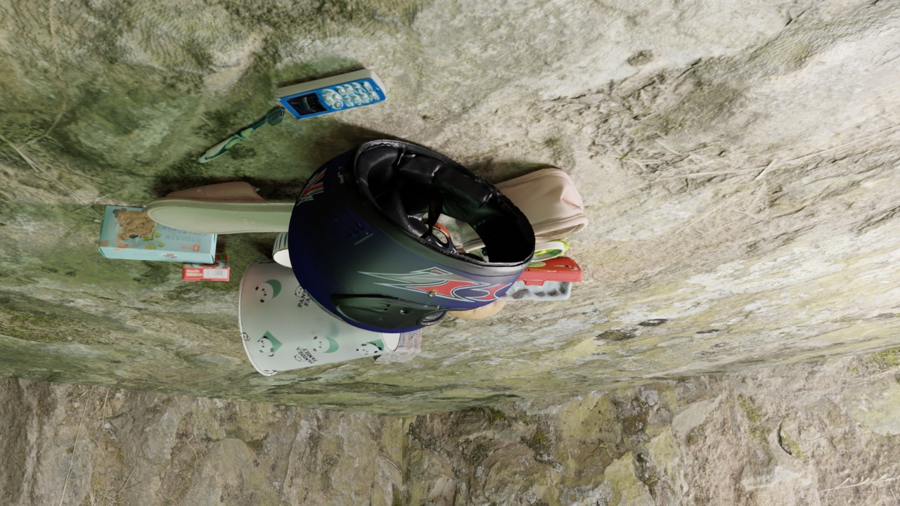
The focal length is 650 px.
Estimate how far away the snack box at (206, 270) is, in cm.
114.7
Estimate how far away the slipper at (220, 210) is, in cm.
99.5
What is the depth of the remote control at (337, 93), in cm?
74.9
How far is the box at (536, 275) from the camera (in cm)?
130.1
